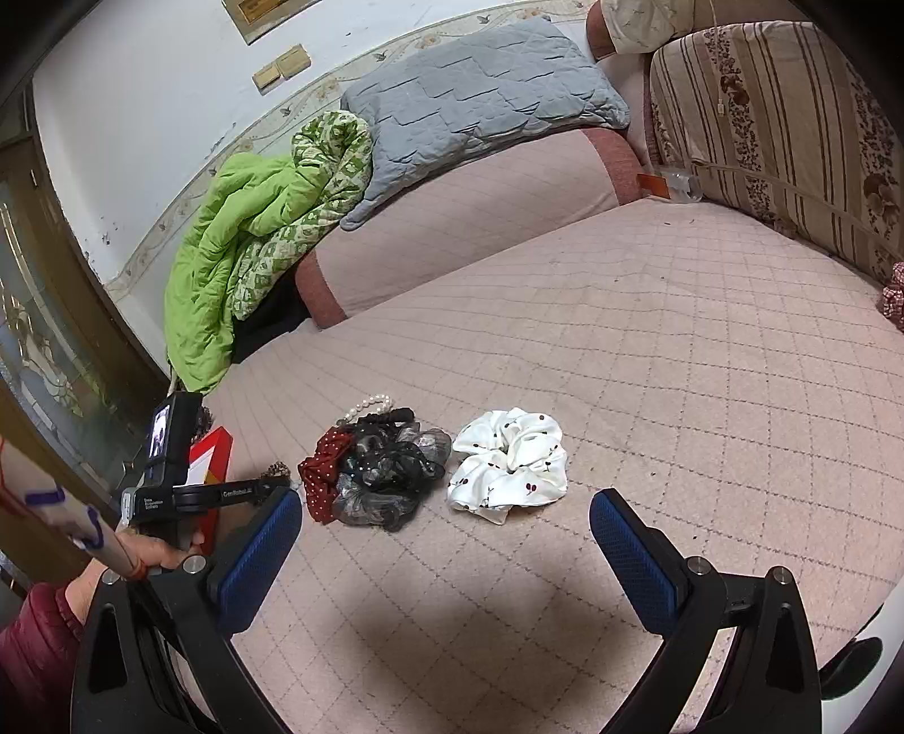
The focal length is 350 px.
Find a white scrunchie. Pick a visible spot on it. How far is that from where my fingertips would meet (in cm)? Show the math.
Where the fingertips would meet: pixel (448, 485), depth ≈ 12.9 cm
White scrunchie: pixel (516, 439), depth ≈ 22.5 cm
Ahead = object depth − fingertip depth = 22.5 − 12.9 = 9.6 cm
Right of the fingertips ≈ 4.5 cm
Down from the fingertips ≈ -0.3 cm
Distance = √(ahead² + right² + down²) = √(9.6² + 4.5² + (-0.3)²) = 10.6 cm
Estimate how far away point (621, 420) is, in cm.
22.7
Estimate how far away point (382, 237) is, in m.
0.639
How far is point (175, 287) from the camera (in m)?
0.724
